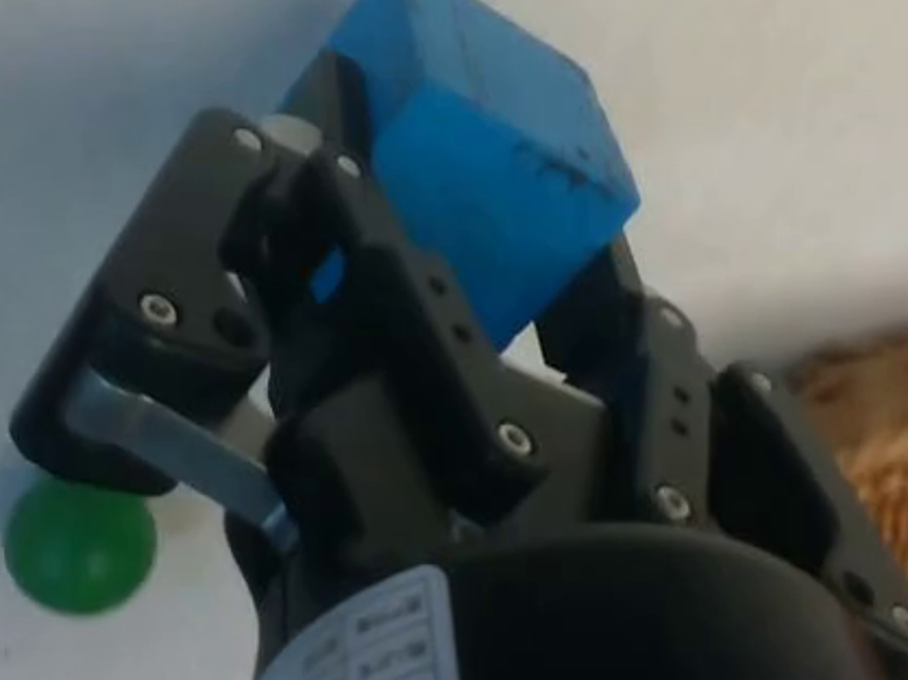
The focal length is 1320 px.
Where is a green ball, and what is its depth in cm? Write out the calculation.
Position in the image: (77, 543)
Edge pixels: (4, 535), (151, 564)
Size in pixels = sqrt((151 - 4)^2 + (564 - 535)^2) = 150 px
Real size ≈ 4.2 cm
Distance from the camera = focal length * real size / size in pixels = 1320 * 4.2 / 150 = 37.0 cm
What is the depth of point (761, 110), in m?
0.332
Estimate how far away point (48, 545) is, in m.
0.364
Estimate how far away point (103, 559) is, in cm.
36.6
